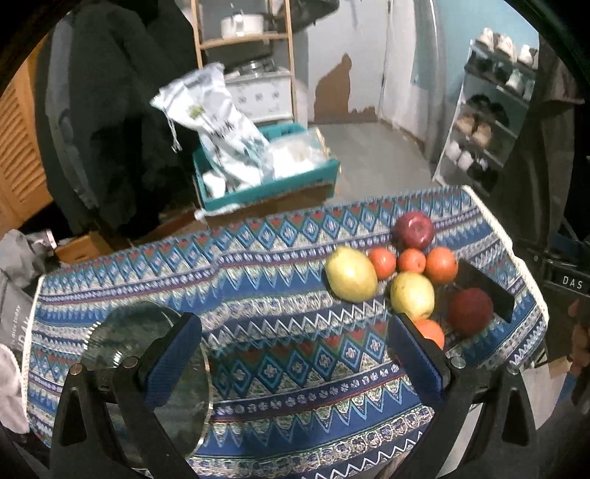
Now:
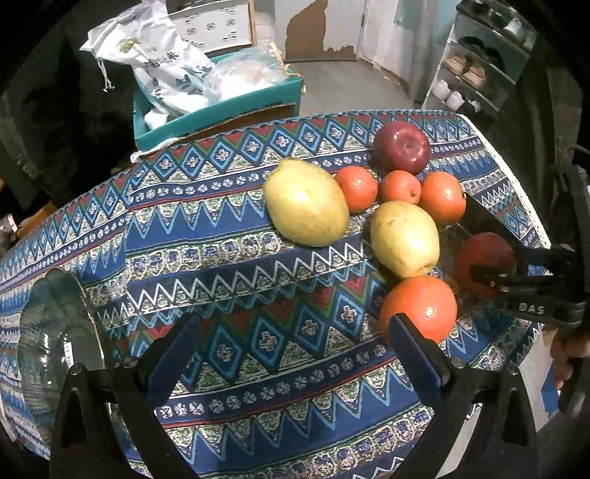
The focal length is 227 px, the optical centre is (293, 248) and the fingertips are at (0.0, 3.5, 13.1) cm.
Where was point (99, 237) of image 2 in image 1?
[182, 281]
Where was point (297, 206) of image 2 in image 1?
[347, 278]
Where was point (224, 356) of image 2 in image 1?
[298, 370]
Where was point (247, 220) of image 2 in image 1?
[309, 283]
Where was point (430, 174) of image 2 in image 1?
[434, 247]
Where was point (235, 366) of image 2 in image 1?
[304, 377]
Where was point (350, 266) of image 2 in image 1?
[377, 315]
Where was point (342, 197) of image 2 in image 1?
[373, 270]
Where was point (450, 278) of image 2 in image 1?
[445, 321]
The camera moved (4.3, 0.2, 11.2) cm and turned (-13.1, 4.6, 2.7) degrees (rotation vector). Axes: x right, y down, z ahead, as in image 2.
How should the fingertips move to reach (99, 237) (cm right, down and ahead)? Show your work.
Same point in image 1: (182, 281)
Lens distortion: too large to triangulate
Estimated depth: about 20.8 cm
Right of the camera: about -24.6 cm
Down from the camera: about -1.4 cm
From the fingertips = (right, down, depth) - fingertips = (-24.6, -1.4, 20.8) - (0.0, 3.5, 13.1) = (-24.6, -4.9, 7.7) cm
Between the fingers? no
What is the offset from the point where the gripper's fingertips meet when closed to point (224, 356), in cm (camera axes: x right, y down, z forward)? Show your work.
Same point in image 1: (298, 370)
Lens distortion: too large to triangulate
Estimated depth: about 15.5 cm
Right of the camera: about -5.3 cm
Down from the camera: about 8.4 cm
From the fingertips = (right, down, depth) - fingertips = (-5.3, 8.4, 15.5) - (0.0, 3.5, 13.1) = (-5.3, 4.9, 2.4) cm
Between the fingers? no
